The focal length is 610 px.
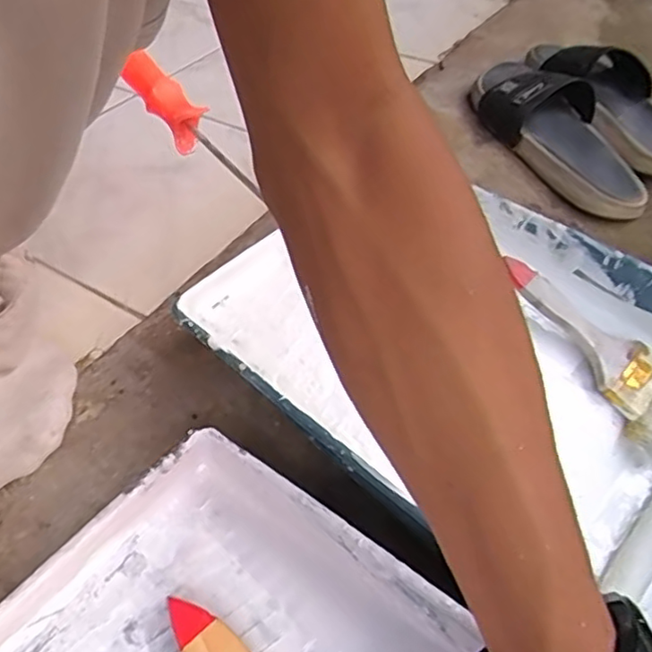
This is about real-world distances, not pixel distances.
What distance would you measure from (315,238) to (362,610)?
209 millimetres

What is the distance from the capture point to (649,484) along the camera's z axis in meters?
0.45

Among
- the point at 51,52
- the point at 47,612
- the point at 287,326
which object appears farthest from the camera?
the point at 287,326

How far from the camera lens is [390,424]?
0.780ft

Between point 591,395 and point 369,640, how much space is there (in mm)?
247

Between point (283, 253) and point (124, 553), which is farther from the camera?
point (283, 253)

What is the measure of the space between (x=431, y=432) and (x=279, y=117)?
0.415ft

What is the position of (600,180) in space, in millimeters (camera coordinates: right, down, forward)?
(278, -149, 642)

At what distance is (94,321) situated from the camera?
490mm

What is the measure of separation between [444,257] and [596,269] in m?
0.33

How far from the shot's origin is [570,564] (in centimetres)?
22.0

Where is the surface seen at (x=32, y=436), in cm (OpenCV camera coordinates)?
(-18.6, 7.0, 37.5)

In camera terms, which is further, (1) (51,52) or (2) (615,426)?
(2) (615,426)

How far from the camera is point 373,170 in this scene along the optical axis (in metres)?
0.22

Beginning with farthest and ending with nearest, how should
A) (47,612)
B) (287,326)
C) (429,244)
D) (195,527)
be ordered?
(287,326) → (195,527) → (47,612) → (429,244)

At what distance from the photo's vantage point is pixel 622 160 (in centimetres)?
68.1

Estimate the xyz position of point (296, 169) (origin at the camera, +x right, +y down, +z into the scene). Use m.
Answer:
(-0.011, -0.059, 0.228)

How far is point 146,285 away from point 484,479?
14.99 inches

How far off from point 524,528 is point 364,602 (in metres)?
0.15

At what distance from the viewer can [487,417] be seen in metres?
0.22

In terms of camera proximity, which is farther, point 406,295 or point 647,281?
point 647,281

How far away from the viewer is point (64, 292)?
509 millimetres

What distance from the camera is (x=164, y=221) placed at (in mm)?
596
